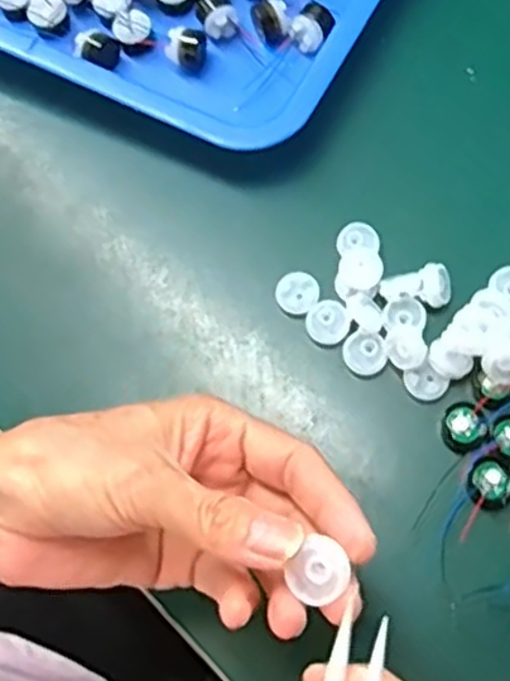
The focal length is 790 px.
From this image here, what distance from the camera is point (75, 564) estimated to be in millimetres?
293

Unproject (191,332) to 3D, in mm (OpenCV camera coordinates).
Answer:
(-30, -6, 397)

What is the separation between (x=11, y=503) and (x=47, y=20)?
29.9cm

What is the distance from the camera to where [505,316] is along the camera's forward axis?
36.3 cm

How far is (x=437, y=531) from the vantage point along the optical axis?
34.8 centimetres

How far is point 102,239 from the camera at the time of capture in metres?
0.421

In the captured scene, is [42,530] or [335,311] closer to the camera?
[42,530]

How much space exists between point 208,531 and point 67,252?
0.206 m

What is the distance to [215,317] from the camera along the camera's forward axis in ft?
1.312

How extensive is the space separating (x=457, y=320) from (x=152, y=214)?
0.561ft

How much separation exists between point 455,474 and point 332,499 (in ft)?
0.345

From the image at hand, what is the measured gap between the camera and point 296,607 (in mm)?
263

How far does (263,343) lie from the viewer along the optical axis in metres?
0.393

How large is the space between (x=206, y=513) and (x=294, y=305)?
150 millimetres

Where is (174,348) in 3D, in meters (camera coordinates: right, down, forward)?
(-0.038, 0.002, 0.396)

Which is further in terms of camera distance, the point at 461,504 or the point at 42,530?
the point at 461,504

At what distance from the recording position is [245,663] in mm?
343

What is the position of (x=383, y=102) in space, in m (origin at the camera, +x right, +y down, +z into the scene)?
(0.074, -0.137, 0.434)

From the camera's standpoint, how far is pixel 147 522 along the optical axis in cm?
26.9

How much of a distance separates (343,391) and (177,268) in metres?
0.107
